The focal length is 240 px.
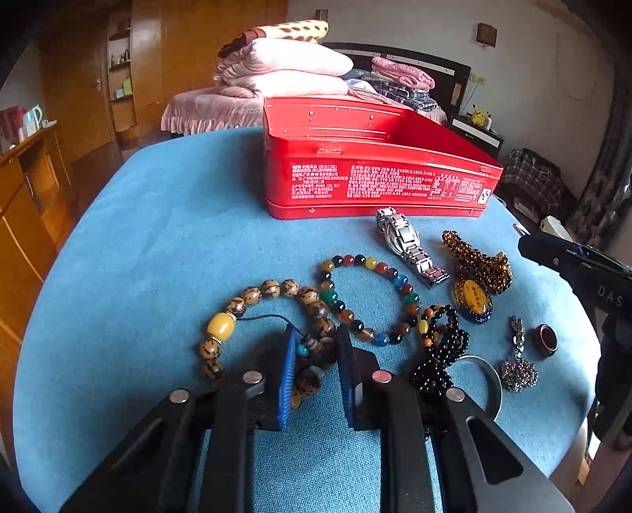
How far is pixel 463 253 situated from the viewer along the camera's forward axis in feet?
0.55

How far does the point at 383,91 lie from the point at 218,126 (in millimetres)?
1207

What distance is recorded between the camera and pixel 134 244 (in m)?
0.16

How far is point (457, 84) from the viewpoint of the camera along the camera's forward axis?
1493 mm

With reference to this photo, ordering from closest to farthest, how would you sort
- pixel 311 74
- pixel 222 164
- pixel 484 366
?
pixel 484 366
pixel 222 164
pixel 311 74

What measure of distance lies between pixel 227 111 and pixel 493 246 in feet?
3.92

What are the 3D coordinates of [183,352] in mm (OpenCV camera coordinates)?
(-71, 45, 111)

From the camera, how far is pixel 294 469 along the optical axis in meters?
0.08

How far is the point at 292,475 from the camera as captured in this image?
0.08 meters

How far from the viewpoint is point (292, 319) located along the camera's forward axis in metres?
0.13

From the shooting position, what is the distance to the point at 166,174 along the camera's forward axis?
0.804 ft

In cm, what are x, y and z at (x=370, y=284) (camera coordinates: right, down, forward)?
(3.5, 1.0, 15.4)

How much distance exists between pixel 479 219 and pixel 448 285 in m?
0.14

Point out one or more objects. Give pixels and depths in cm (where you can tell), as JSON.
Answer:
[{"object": "brown wooden bead bracelet", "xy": [273, 290]}, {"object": "brown ring", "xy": [546, 339]}, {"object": "open red tin", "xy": [375, 178], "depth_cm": 17.7}, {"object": "multicoloured bead bracelet", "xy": [367, 296]}, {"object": "sparkly earring", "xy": [518, 367]}, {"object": "steel watch", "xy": [407, 245], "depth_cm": 17.1}]

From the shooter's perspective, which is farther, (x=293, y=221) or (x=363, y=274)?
(x=293, y=221)

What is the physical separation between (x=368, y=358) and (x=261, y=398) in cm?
4.4

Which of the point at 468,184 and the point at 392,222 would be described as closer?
the point at 392,222

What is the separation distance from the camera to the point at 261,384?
73mm
